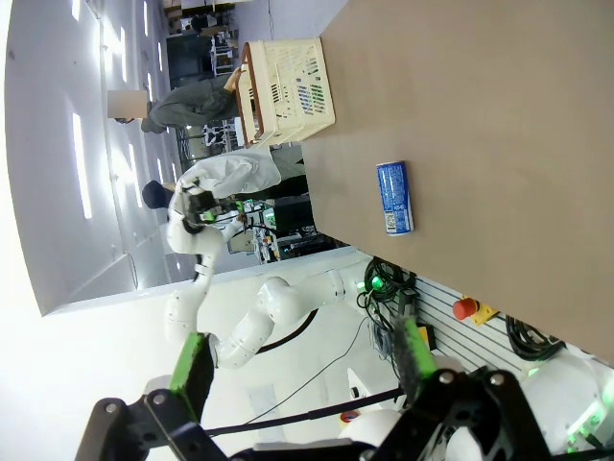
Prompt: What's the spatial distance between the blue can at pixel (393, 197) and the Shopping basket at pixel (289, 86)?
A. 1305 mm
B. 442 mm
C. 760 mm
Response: B

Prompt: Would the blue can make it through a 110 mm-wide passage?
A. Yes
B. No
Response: A

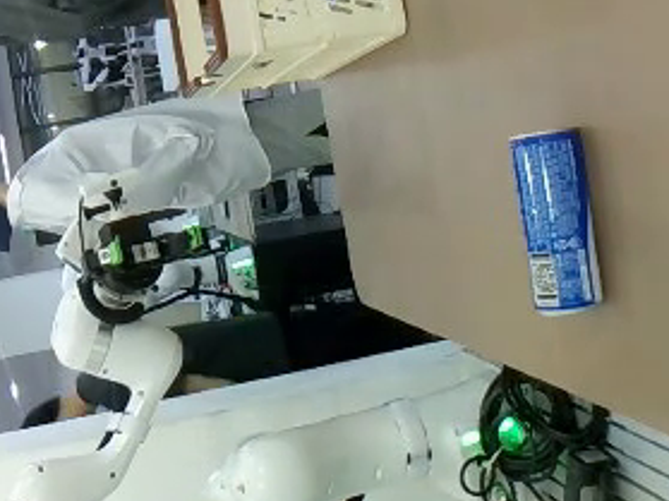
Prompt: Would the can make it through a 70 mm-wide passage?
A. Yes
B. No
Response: A

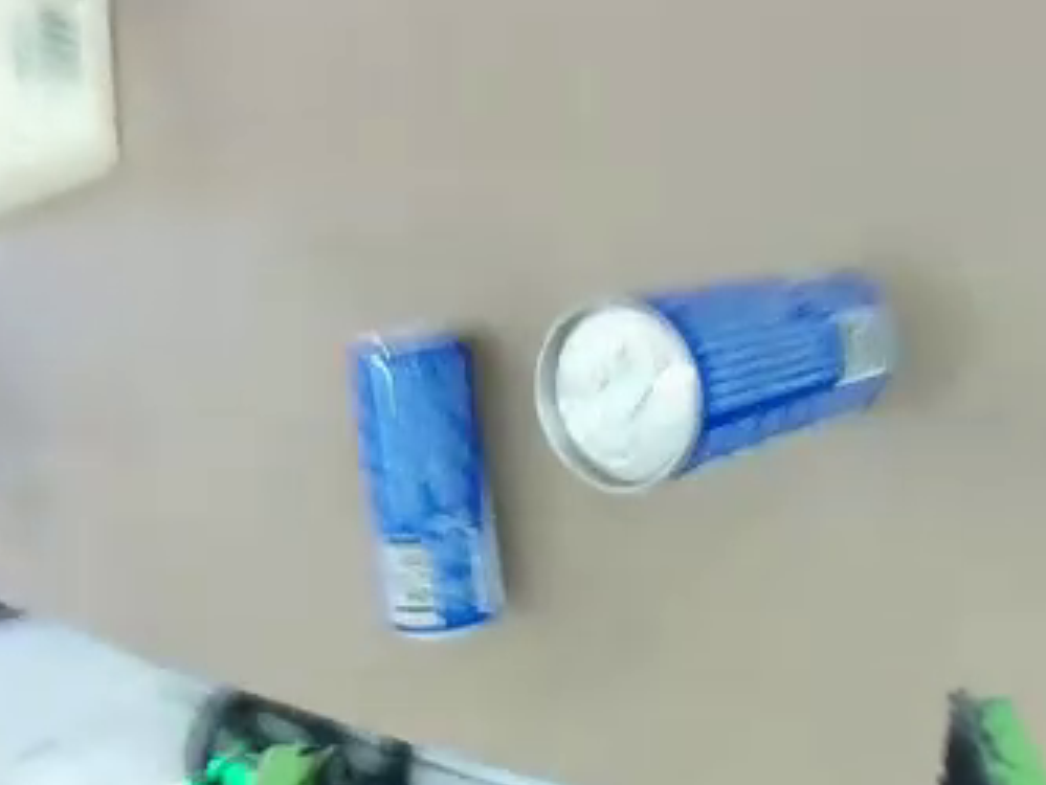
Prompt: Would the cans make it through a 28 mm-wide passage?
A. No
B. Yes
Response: A

